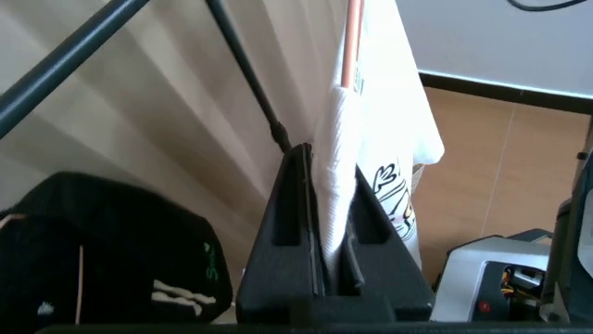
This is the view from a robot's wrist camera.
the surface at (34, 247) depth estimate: 36 cm.
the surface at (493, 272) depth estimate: 87 cm.
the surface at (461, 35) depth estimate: 129 cm.
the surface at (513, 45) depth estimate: 122 cm.
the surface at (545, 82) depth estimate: 127 cm.
